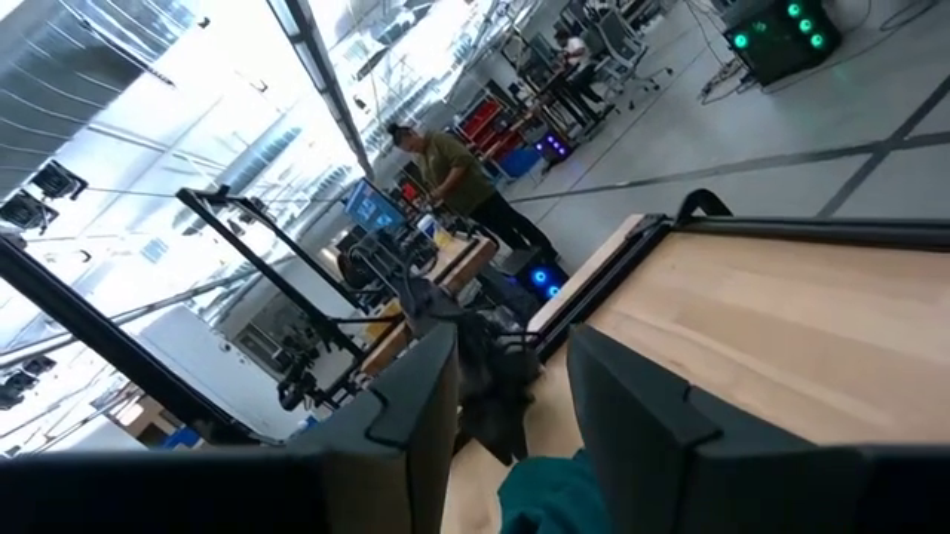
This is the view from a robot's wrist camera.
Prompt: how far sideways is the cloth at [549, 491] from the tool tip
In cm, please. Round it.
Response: 6 right

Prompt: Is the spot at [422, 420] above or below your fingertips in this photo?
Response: below

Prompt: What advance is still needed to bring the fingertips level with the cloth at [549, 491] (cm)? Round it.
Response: 27

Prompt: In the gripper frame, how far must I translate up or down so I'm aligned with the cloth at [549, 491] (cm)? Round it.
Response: 32 down

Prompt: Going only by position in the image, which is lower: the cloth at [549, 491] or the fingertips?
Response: the cloth at [549, 491]

